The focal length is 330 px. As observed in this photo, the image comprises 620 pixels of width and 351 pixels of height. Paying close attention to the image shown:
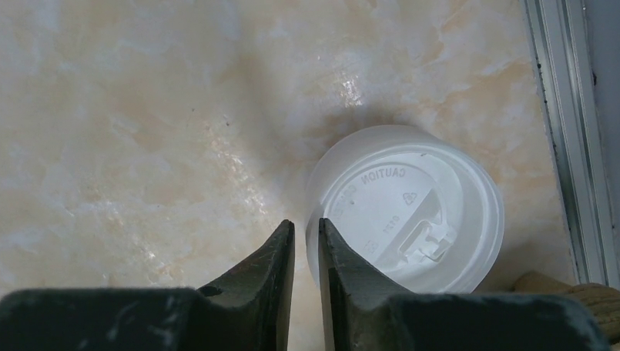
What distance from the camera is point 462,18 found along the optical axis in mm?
176

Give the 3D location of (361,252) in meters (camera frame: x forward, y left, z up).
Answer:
(0.164, -0.026, -0.038)

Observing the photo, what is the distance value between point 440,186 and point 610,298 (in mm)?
120

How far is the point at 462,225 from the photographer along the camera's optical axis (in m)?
0.163

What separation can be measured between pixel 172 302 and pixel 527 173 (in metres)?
0.233

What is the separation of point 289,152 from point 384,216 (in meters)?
0.067

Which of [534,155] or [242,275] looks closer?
[242,275]

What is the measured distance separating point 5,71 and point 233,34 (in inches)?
4.54

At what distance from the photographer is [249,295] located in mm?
69

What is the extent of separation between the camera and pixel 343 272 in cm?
8.7

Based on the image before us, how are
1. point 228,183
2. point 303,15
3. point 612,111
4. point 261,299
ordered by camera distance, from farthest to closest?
point 612,111
point 228,183
point 303,15
point 261,299

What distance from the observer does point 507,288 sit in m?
0.238

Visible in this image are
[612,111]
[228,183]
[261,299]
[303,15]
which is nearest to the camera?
[261,299]

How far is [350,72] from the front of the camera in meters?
0.180

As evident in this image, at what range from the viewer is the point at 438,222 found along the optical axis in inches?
6.35

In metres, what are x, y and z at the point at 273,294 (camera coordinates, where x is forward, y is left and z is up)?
(0.075, 0.008, -0.027)

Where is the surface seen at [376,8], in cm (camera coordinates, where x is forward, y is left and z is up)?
(17.1, -3.4, 8.6)

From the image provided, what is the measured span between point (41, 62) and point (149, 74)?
5.1 centimetres

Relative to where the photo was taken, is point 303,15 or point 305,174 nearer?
point 303,15

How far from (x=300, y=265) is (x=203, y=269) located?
62mm

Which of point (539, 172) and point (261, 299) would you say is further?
point (539, 172)

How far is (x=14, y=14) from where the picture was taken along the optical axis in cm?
16.0

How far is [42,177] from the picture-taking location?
0.611 ft
